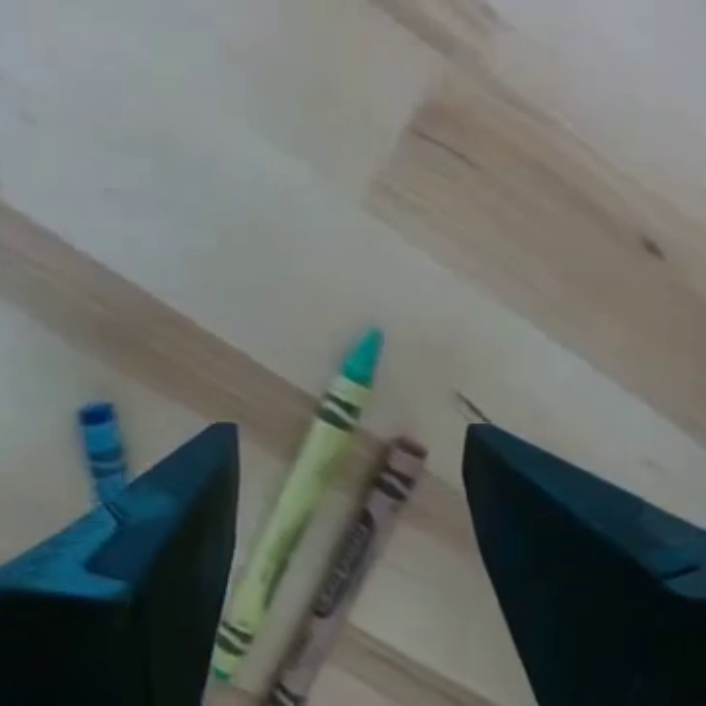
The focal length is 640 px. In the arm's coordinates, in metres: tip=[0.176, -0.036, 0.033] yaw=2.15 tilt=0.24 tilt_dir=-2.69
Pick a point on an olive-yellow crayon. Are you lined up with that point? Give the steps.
Olive-yellow crayon: pixel (314, 481)
Going straight down, the gripper lands at: (348, 404)
Gap right in the image ≈ -0.008 m
Gap up in the image ≈ -0.020 m
Image right, in the arm's axes = (cos(yaw), sin(yaw)) = (cos(2.15), sin(2.15)) = (-0.547, 0.837)
Image up, in the arm's axes = (-sin(yaw), cos(yaw)) = (-0.837, -0.547)
Move = gap right × image right + gap up × image up = -0.008 × (-0.547, 0.837) + (-0.020) × (-0.837, -0.547) = (0.021, 0.004) m
Target = tip + move = (0.176, -0.036) + (0.021, 0.004) = (0.197, -0.032) m
Distance to move = √(0.021² + 0.004²) = 0.021 m
Lined up (within 0.02 m)? 0.021 ≥ 0.02, so no
